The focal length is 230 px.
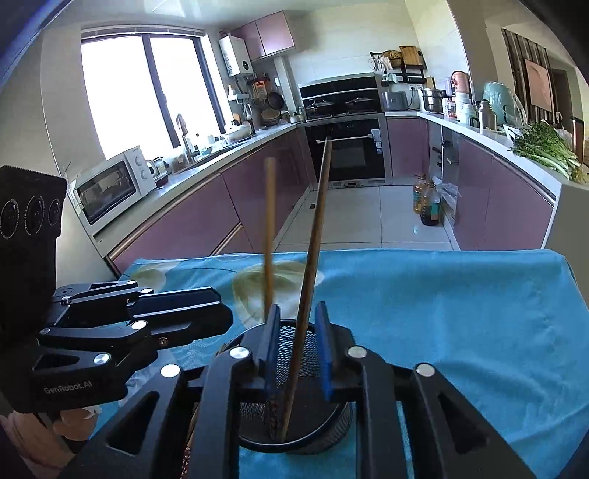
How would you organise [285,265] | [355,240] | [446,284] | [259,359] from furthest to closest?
[355,240], [285,265], [446,284], [259,359]

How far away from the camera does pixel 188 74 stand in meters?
1.436

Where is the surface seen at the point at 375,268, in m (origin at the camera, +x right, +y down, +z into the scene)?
(0.101, 0.017, 0.275)

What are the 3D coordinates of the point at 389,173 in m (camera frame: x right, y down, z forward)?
(0.945, -0.825, 2.048)

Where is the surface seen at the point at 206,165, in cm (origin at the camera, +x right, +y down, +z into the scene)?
(-46.0, -45.7, 102.6)

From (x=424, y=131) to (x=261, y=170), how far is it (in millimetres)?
1495

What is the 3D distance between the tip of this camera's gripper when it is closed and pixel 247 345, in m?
0.049

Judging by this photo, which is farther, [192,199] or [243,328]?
[192,199]

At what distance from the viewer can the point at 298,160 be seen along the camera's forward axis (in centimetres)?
218.3

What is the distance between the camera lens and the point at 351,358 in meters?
0.071

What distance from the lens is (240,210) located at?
1.240 metres

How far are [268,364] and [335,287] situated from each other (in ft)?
0.685

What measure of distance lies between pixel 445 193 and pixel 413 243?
41.8 cm

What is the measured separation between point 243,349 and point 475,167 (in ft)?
3.730

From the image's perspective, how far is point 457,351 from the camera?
0.164 m

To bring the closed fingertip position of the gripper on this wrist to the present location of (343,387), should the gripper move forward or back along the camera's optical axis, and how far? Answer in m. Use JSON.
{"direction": "back", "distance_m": 0.067}

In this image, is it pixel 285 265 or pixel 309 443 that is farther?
pixel 285 265

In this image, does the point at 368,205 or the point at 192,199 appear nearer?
the point at 192,199

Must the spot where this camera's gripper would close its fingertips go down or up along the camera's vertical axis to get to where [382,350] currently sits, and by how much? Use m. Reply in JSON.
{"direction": "down", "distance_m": 0.058}

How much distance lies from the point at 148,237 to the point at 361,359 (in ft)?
2.717

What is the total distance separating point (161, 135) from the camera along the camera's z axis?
1318mm

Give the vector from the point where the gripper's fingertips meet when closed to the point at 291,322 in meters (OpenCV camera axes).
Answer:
(-0.004, 0.009, 0.017)

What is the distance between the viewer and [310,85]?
202.9 cm

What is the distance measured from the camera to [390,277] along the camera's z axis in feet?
0.848

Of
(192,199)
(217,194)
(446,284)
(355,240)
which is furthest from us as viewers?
(355,240)

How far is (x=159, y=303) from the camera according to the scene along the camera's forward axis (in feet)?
0.361

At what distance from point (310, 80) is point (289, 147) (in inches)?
41.42
